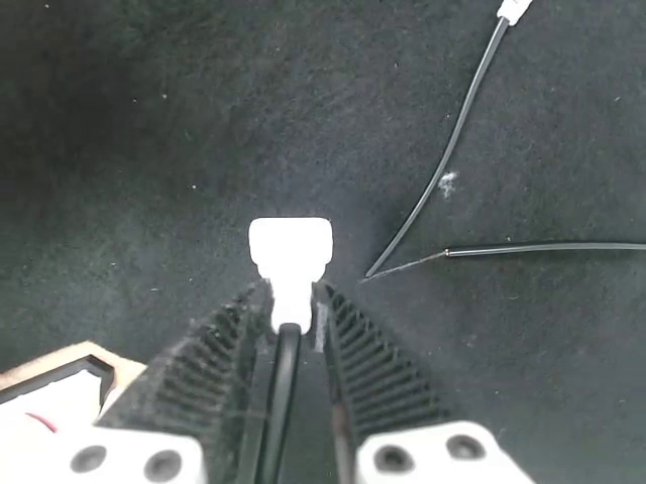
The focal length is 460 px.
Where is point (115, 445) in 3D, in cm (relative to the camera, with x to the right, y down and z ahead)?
(-3.2, 3.3, 7.3)

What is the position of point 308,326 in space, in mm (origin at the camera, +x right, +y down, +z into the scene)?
(-3, 25, 124)

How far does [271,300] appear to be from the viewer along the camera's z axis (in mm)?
125

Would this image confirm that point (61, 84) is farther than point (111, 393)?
No

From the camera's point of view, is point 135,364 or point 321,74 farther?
point 135,364

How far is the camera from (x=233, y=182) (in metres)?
0.200

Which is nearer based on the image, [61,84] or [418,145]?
[61,84]

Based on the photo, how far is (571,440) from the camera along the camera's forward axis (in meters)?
0.263

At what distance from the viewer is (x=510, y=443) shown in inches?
10.12

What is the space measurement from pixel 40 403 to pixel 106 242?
0.080m

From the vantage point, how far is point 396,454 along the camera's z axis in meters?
0.076

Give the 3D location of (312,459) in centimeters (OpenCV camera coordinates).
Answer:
(-0.3, 11.7, 24.0)

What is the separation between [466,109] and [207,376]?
16.7cm

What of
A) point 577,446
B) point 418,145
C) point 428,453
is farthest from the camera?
point 577,446

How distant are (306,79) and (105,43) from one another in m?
0.080

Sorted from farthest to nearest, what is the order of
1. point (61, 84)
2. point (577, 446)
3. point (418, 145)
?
1. point (577, 446)
2. point (418, 145)
3. point (61, 84)

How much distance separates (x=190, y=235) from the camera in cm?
20.3

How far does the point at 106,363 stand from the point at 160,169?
94 millimetres

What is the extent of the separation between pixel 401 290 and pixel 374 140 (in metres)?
0.074

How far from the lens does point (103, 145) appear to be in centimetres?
18.9

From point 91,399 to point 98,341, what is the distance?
2.7 cm

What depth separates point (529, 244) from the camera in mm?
229

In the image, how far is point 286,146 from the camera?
0.656 ft
